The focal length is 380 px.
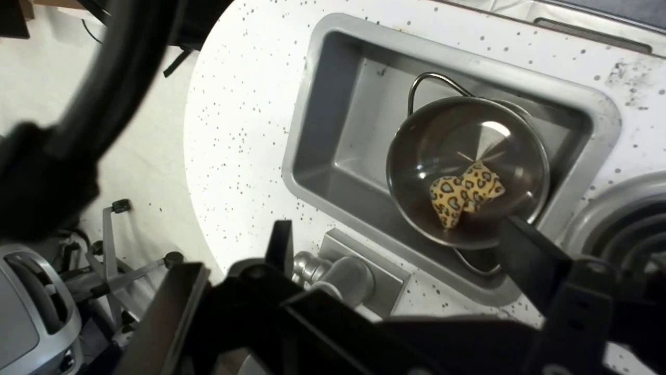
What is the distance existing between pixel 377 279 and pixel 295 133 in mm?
172

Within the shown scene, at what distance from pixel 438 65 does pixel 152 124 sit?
1.36 m

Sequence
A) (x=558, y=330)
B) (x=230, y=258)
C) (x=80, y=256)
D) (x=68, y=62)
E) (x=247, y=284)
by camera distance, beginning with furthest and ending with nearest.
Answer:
(x=80, y=256)
(x=68, y=62)
(x=230, y=258)
(x=247, y=284)
(x=558, y=330)

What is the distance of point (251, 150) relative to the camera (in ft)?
1.47

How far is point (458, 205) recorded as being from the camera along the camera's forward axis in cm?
33.7

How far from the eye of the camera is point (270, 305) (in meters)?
0.10

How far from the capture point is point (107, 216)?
1597mm

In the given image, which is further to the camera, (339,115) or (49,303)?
(49,303)

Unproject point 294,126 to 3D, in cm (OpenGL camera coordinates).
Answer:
(-4.1, 6.6, -40.4)

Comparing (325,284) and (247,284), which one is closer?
(247,284)

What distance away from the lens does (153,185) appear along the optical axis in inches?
59.27

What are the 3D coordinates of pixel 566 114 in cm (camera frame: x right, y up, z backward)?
(16.6, 5.3, -27.1)

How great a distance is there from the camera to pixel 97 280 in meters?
1.67

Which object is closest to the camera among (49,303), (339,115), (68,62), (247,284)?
(247,284)

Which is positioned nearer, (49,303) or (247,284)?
(247,284)

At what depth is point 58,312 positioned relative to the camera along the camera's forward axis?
1.33 m

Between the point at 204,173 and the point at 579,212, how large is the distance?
0.41 metres

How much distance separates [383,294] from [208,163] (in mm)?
280

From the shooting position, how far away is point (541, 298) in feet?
0.41

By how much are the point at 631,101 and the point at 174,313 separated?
28.6cm

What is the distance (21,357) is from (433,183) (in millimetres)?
1451

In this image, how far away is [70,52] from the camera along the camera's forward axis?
5.050ft

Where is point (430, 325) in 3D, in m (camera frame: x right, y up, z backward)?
(0.023, -0.033, -0.091)
